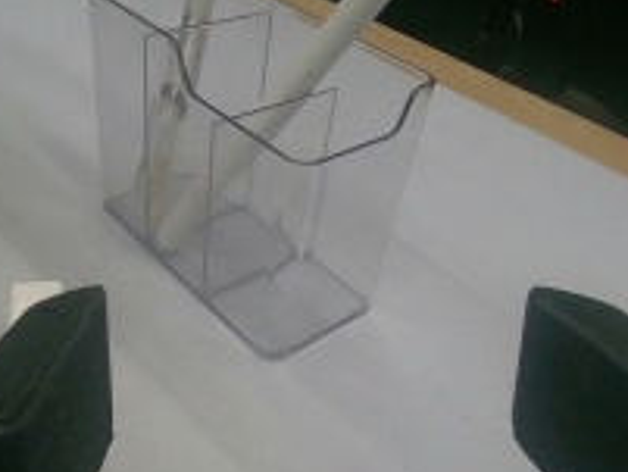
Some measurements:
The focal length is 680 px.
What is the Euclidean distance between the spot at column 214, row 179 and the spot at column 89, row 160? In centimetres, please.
Estimated: 14.2 centimetres.
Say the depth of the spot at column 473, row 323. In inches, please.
About 11.6 inches.
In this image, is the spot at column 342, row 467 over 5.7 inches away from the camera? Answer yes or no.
yes
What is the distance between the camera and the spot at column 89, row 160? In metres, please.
Looks like 0.350 metres.
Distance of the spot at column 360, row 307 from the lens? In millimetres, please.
Around 283 millimetres.
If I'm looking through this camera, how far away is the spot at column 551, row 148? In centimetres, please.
44.0 centimetres.
